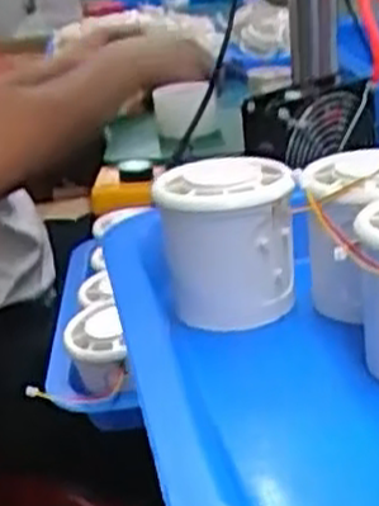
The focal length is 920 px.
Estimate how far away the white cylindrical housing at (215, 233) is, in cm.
38.7
